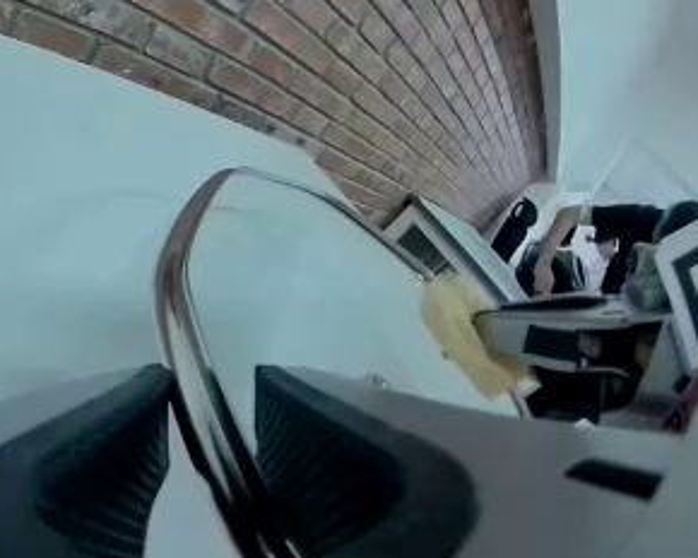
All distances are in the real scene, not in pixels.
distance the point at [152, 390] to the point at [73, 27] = 20.1 inches
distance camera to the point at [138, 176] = 9.4 inches
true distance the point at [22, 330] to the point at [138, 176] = 6.6 inches
